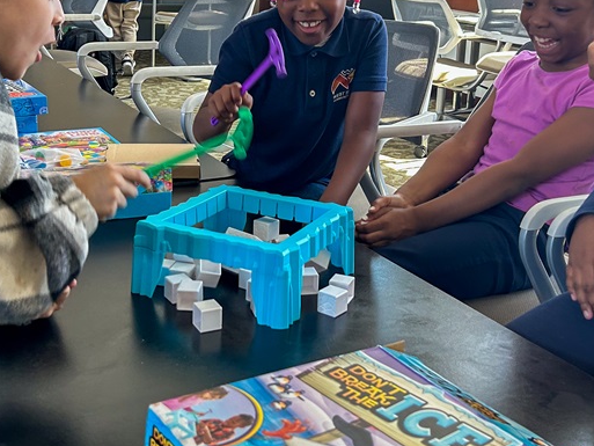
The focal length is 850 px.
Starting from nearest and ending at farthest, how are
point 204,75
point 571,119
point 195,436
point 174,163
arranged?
point 195,436, point 174,163, point 571,119, point 204,75

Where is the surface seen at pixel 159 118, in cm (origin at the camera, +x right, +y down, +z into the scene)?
(-50, -38, 314)

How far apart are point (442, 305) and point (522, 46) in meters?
3.70

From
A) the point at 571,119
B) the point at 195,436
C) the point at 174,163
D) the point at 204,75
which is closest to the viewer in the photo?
the point at 195,436

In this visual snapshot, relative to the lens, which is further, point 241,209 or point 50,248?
point 241,209

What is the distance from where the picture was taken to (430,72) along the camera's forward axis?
2.75 metres

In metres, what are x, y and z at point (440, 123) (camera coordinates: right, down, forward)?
(0.38, -0.26, 2.20)

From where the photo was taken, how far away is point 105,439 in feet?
2.35

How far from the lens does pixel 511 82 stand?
1.75 metres

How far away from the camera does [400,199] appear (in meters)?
1.62

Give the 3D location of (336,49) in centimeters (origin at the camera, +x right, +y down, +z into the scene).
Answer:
(8, -37, 179)

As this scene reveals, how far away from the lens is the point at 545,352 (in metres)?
0.88

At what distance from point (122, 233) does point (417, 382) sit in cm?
64

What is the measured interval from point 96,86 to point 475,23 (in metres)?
3.26

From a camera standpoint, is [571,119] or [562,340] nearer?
[562,340]

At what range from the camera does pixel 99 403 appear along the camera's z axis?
0.77m

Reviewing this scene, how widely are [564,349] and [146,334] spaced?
60cm

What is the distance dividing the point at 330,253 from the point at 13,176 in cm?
41

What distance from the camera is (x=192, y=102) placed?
2.37 metres

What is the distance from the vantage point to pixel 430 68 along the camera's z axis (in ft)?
8.99

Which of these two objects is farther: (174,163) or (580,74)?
(580,74)

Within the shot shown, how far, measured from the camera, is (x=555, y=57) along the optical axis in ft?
5.40

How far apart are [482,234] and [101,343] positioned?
90 cm
